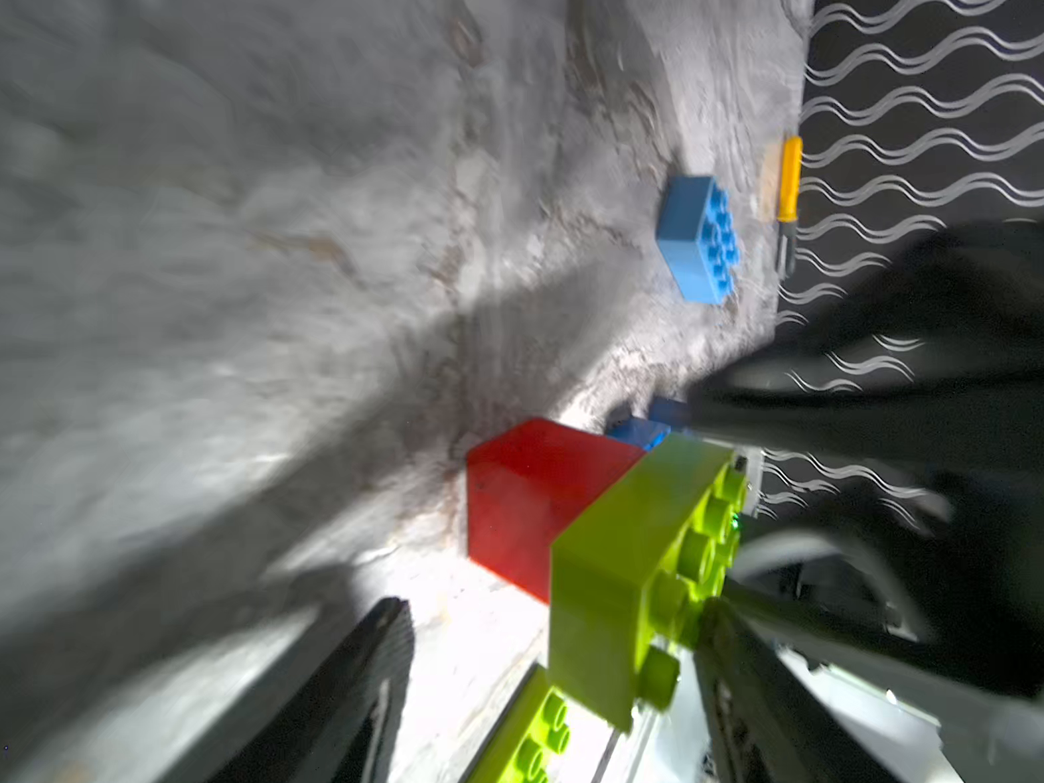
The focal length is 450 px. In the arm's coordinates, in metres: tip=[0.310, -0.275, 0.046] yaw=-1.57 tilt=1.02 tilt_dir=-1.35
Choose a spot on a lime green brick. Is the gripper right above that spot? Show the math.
Lime green brick: at (622, 588)
Where the gripper would land: (555, 623)
Gap right in the picture ≈ -0.005 m (as if seen from straight overhead; perspective puts the point's pixel right of the landing spot)
Gap up in the picture ≈ 0.020 m
Picture right, in the arm's axes = (cos(yaw), sin(yaw)) = (cos(-1.57), sin(-1.57)) = (0.001, -1.000)
Picture up, in the arm's axes = (-sin(yaw), cos(yaw)) = (1.000, 0.001)
Move = gap right × picture right + gap up × picture up = -0.005 × (0.001, -1.000) + 0.020 × (1.000, 0.001) = (0.020, 0.005) m
Goal = tip + move = (0.310, -0.275) + (0.020, 0.005) = (0.330, -0.270) m
Length of the move = √(0.020² + 0.005²) = 0.021 m
Lined up (within 0.02 m)? 0.021 ≥ 0.02, so no
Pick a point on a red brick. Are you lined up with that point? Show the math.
Red brick: at (526, 498)
Where the gripper would land: (555, 623)
Gap right in the picture ≈ 0.012 m (as if seen from straight overhead; perspective puts the point's pixel left of the landing spot)
Gap up in the picture ≈ 0.017 m
Picture right, in the arm's axes = (cos(yaw), sin(yaw)) = (cos(-1.57), sin(-1.57)) = (0.001, -1.000)
Picture up, in the arm's axes = (-sin(yaw), cos(yaw)) = (1.000, 0.001)
Move = gap right × picture right + gap up × picture up = 0.012 × (0.001, -1.000) + 0.017 × (1.000, 0.001) = (0.017, -0.012) m
Goal = tip + move = (0.310, -0.275) + (0.017, -0.012) = (0.327, -0.287) m
Length of the move = √(0.017² + (-0.012)²) = 0.021 m
Lined up (within 0.02 m)? 0.021 ≥ 0.02, so no
